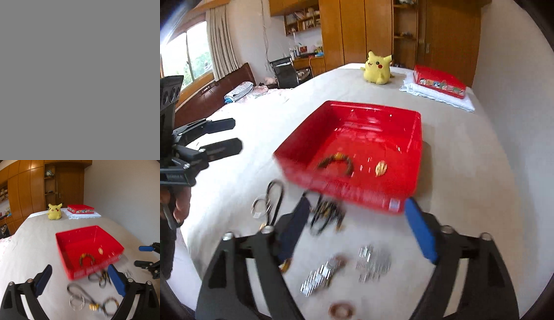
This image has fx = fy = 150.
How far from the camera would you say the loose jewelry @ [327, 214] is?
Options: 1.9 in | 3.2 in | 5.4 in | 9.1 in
9.1 in
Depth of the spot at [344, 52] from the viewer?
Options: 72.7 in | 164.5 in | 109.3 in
72.7 in
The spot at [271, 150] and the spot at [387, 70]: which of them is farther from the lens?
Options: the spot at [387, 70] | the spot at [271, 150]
the spot at [387, 70]
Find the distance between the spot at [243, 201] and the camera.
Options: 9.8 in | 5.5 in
9.8 in
